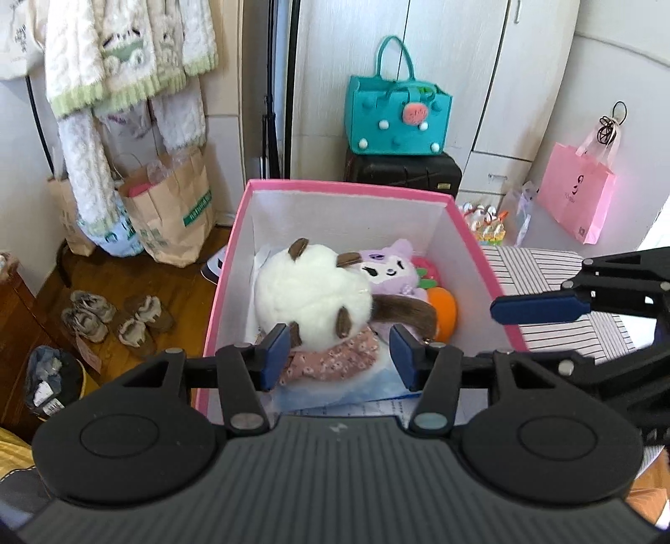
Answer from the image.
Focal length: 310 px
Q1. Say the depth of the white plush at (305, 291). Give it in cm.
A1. roughly 19.5 cm

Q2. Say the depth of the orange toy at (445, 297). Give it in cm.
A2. roughly 27.8 cm

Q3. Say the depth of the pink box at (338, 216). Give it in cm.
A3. roughly 31.4 cm

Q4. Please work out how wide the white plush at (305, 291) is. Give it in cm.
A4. roughly 8.0 cm

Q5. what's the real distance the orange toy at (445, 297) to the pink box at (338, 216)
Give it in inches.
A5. roughly 5.2 in

